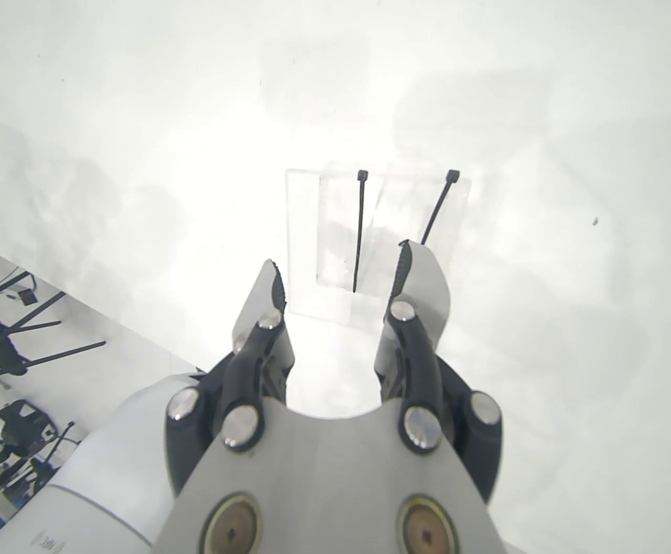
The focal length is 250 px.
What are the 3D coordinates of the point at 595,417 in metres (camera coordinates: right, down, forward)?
(0.186, 0.112, 0.171)

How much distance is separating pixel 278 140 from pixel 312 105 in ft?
0.11

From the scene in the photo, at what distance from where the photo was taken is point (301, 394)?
252 millimetres

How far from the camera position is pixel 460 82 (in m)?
0.12

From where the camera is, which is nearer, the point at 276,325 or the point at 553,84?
the point at 276,325

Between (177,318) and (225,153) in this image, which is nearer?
(225,153)

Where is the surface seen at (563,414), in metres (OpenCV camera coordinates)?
(0.169, 0.114, 0.178)

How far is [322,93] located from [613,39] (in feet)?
0.45

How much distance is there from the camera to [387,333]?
2.96 inches

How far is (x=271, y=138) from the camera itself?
16.6 centimetres

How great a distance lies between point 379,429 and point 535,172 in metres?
0.15

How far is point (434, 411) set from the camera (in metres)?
0.06

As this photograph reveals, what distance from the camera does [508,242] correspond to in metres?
0.15

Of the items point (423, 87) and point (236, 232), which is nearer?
point (423, 87)

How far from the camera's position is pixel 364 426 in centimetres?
6.2

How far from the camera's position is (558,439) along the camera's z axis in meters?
0.19

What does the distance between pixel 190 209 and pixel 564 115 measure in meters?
0.26
